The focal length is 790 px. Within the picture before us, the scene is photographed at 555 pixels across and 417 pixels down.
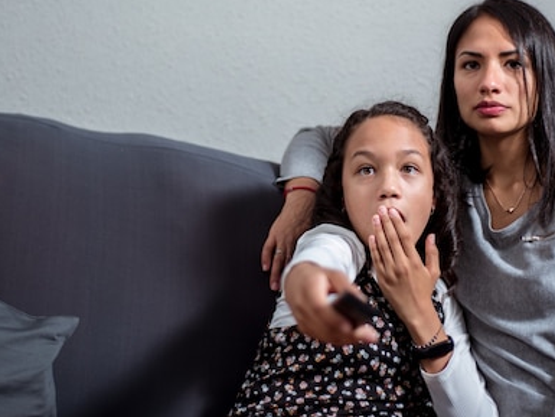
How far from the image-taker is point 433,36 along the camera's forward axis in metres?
1.85

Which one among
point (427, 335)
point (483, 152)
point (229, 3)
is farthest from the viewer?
point (229, 3)

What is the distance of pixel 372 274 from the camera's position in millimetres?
1258

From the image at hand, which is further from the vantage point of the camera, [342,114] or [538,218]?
[342,114]

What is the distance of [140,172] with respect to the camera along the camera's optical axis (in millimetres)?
1423

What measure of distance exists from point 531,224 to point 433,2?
78 centimetres

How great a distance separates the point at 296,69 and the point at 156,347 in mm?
769

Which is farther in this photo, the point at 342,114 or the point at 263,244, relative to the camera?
the point at 342,114

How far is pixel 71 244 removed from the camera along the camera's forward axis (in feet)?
4.46

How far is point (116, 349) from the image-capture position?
4.35ft

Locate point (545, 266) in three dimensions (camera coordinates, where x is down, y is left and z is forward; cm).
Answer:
(9, -42, 123)

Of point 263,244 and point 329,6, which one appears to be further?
point 329,6

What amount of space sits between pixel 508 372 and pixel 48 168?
0.84 meters

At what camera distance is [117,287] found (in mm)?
1352

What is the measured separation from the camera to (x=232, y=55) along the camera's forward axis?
70.2 inches

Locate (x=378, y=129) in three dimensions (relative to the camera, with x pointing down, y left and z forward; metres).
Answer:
(-0.13, -0.16, 1.25)

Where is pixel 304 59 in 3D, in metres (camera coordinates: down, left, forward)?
(-0.34, -0.06, 1.82)

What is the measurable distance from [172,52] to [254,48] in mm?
184

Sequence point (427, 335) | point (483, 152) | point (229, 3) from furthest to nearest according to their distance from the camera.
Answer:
point (229, 3) > point (483, 152) > point (427, 335)

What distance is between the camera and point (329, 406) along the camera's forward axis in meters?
1.18

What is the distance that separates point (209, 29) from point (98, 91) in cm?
28

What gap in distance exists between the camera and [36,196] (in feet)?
4.50

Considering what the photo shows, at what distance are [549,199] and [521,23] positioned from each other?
0.96ft
